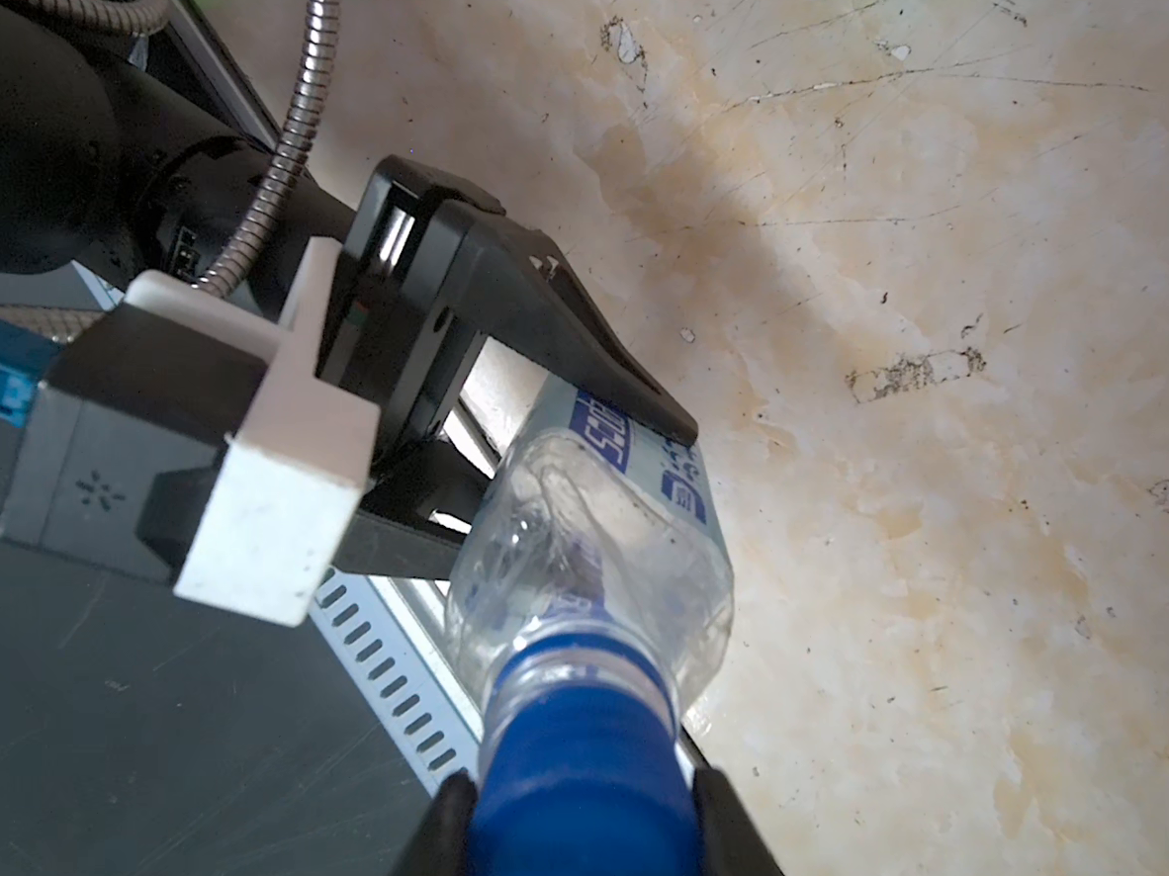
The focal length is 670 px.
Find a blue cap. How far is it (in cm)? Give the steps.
Position in the image: (583, 836)
Opposite edges: (471, 830), (697, 830)
Apparent size = 697 - 471 = 226 px
Physical size ≈ 2.6 cm
Depth = focal length * physical size / apparent size = 670 * 2.6 / 226 = 7.7 cm
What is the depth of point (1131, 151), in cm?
27.6
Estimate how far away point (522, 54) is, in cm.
31.2
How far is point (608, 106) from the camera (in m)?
0.308
